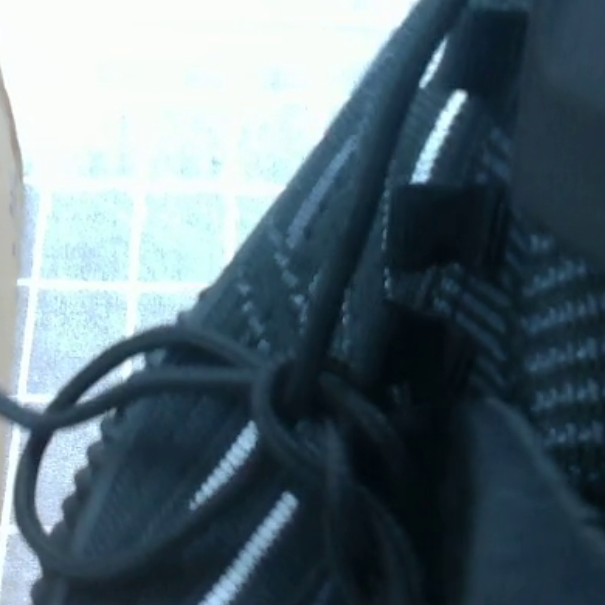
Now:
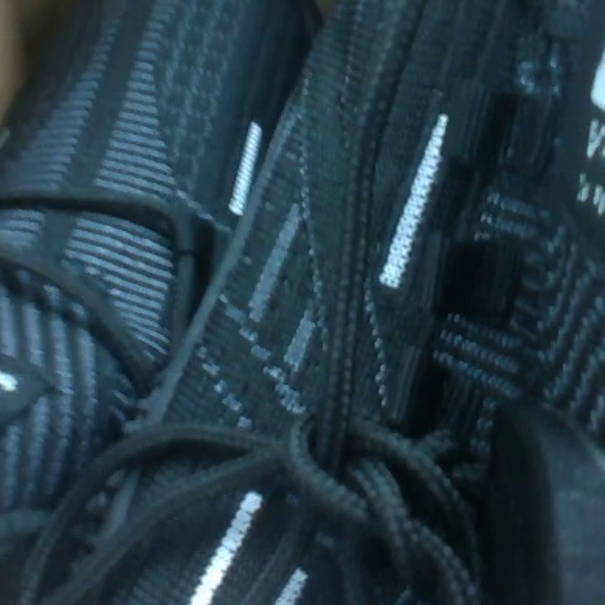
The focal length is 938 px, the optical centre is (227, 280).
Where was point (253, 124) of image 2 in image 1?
out of view
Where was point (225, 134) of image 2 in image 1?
out of view
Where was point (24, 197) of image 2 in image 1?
out of view
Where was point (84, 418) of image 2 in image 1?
out of view
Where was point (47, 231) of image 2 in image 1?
out of view
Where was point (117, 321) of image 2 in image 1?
out of view
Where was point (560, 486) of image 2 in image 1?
on the gripper
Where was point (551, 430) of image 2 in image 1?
on the gripper
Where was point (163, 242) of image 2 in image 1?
out of view
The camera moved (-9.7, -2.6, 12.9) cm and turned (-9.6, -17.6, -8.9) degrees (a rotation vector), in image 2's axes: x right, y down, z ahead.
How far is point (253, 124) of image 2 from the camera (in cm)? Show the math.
Same point in image 1: out of view, so can't triangulate
Depth by eye ≈ 20.8 cm
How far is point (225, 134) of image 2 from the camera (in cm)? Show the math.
Same point in image 1: out of view, so can't triangulate
Depth by eye ≈ 20.4 cm
